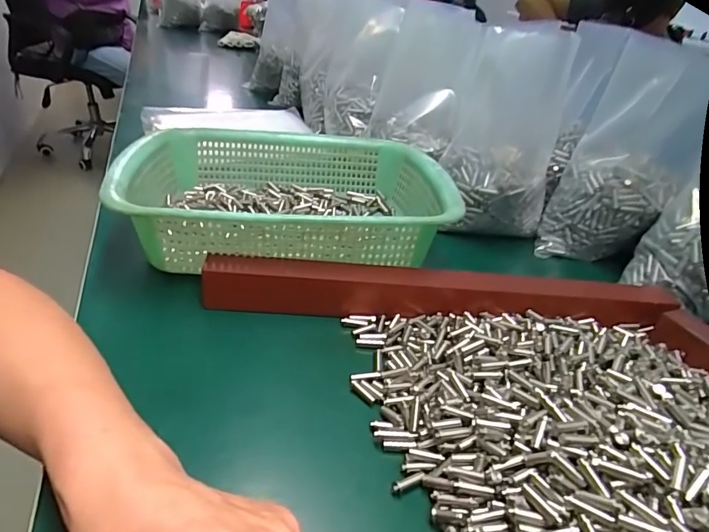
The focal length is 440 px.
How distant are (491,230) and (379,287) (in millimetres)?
216

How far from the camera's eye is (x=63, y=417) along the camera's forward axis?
7.90 inches

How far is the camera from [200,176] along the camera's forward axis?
508 millimetres

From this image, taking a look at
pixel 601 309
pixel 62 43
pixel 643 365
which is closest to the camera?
pixel 643 365

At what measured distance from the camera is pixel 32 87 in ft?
6.941

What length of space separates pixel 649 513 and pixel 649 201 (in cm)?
34.5

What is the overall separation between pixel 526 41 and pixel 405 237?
237 mm

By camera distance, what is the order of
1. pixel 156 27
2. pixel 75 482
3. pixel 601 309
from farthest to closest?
pixel 156 27, pixel 601 309, pixel 75 482

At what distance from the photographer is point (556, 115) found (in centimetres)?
49.6

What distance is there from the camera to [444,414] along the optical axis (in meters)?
0.269

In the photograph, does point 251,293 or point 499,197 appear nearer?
point 251,293

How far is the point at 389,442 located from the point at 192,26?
1646 mm

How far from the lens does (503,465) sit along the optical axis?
0.780 ft

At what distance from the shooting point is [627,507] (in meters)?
0.195

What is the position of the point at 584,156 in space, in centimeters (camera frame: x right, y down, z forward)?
(25.6, -12.2, 48.8)

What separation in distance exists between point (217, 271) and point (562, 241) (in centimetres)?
37.5

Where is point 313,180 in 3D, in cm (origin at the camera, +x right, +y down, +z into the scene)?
(-5.0, -10.5, 54.0)

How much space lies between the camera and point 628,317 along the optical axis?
382 mm

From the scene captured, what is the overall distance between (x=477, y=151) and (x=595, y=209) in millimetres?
144

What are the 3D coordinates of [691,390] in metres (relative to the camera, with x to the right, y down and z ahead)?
(0.227, 0.084, 0.296)

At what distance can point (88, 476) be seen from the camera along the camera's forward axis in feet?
0.593

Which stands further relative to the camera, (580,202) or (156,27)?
(156,27)

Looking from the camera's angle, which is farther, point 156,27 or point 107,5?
point 107,5
